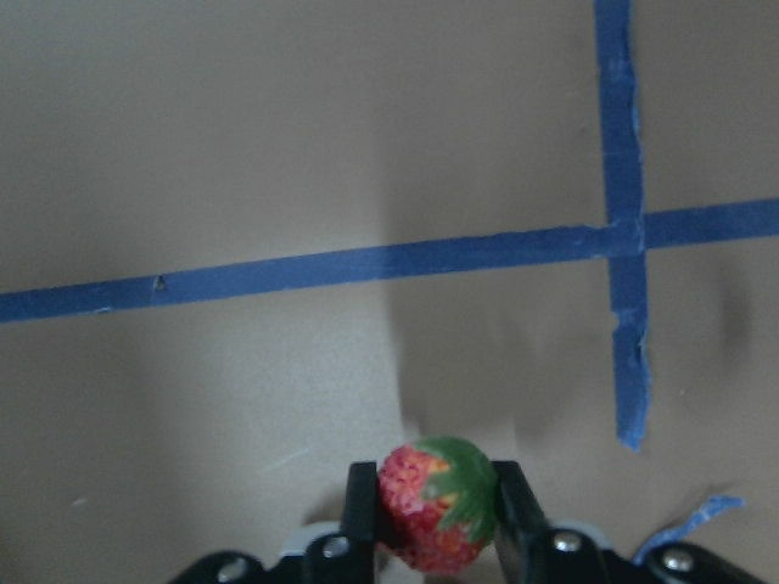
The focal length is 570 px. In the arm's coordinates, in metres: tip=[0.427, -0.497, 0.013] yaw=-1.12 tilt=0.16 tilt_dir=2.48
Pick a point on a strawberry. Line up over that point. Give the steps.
Strawberry: pixel (436, 481)
Going straight down, the gripper lands at: (434, 497)
Error right in the image ≈ 0.002 m
Error up in the image ≈ 0.013 m
Image right, in the arm's axes = (cos(yaw), sin(yaw)) = (cos(-1.12), sin(-1.12)) = (0.436, -0.900)
Image up, in the arm's axes = (-sin(yaw), cos(yaw)) = (0.900, 0.436)
Move = error right * image right + error up * image up = 0.002 * (0.436, -0.900) + 0.013 * (0.900, 0.436) = (0.013, 0.004) m
New position = tip + move = (0.427, -0.497) + (0.013, 0.004) = (0.440, -0.493) m
Distance to move = sqrt(0.013^2 + 0.004^2) = 0.014 m
Lined up before the move (within 0.02 m)? 0.014 < 0.02, so yes
